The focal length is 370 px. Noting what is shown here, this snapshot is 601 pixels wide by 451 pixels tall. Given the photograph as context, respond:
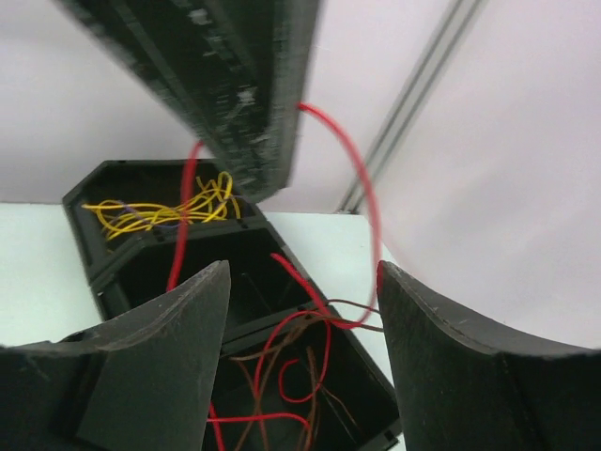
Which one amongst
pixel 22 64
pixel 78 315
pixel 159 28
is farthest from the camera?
pixel 22 64

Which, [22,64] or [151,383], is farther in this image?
[22,64]

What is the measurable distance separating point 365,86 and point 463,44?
14.3cm

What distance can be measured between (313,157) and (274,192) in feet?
1.600

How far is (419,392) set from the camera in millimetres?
96

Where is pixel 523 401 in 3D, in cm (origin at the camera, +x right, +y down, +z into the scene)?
(3.3, 2.6, 5.5)

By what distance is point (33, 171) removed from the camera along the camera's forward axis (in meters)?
0.439

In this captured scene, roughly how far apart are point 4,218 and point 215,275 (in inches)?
14.94

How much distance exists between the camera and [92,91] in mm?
406

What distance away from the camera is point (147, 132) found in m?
0.462

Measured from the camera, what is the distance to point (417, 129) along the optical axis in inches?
22.53

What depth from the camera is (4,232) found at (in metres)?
0.367

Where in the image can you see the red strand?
[372,200]

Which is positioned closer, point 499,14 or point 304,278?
point 304,278

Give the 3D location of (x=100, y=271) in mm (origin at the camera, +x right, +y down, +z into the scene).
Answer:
(-183, 38, 326)

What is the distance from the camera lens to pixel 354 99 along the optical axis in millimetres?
546

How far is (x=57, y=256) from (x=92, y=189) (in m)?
0.076

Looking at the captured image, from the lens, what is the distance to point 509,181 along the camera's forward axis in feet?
1.477
